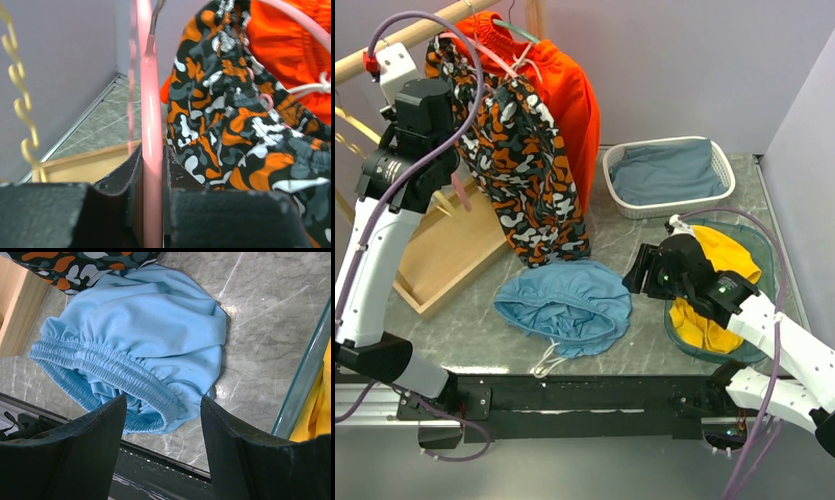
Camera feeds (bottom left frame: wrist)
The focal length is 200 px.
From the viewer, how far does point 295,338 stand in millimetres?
230

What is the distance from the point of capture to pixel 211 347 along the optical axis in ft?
0.850

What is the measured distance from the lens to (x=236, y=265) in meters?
0.247

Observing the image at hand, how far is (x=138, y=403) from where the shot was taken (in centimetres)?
33.4

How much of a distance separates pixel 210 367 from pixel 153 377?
7.8cm

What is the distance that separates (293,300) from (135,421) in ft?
0.858

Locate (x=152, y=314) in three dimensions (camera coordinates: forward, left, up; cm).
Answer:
(25.0, 2.1, 7.5)

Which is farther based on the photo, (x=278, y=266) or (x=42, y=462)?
(x=278, y=266)

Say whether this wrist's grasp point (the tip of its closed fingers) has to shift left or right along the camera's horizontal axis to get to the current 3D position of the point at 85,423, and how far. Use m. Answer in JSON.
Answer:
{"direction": "left", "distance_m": 0.032}

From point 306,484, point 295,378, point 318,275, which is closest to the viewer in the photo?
point 306,484

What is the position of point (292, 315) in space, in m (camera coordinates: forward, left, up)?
(0.228, -0.140, 0.067)

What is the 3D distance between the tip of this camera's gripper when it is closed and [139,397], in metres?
0.113

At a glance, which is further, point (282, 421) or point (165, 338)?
point (165, 338)

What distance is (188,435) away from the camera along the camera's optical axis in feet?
1.034

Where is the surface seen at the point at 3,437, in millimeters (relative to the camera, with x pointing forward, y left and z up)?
(438, 362, -136)

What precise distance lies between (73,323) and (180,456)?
0.275m

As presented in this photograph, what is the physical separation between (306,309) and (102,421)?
240 millimetres

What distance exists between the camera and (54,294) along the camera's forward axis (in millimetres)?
409

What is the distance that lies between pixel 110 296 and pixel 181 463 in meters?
0.276

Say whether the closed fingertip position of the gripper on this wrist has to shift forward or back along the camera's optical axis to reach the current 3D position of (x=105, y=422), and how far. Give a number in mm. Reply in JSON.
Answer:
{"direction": "back", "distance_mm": 46}

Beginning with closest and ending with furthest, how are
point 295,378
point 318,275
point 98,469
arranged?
1. point 98,469
2. point 295,378
3. point 318,275

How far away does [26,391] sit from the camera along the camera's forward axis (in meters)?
0.518

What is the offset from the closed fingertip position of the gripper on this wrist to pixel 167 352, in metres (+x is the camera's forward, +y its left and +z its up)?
(0.111, -0.002, 0.046)

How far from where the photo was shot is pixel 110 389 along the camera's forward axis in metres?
0.323

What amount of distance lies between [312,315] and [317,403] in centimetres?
10.3

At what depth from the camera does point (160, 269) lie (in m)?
0.277
